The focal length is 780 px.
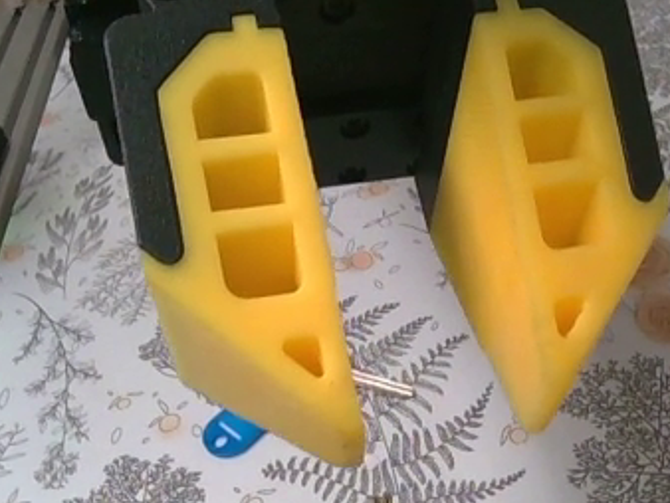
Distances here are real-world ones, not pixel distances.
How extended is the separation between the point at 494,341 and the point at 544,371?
2.1 cm

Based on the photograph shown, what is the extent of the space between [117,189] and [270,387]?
0.379 m

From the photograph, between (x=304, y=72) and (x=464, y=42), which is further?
(x=304, y=72)

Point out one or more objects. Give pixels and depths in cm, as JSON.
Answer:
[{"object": "blue key", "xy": [228, 436], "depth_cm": 31.3}]

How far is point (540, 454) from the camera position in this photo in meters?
0.287

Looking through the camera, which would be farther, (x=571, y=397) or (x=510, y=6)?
(x=571, y=397)

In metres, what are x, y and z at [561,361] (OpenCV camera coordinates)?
(0.032, 0.016, 0.109)

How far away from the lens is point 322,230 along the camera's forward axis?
110 millimetres

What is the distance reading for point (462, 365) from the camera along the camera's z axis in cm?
32.6

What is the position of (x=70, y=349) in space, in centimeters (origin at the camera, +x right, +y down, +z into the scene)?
(-12.4, 4.6, 36.8)

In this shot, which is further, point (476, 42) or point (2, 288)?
point (2, 288)

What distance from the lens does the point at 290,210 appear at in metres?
0.110

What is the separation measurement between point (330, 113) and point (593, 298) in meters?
0.074

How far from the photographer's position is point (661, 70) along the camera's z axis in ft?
1.564

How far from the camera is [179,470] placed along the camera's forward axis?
307mm

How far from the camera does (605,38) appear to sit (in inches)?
4.85

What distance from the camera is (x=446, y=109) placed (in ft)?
0.476
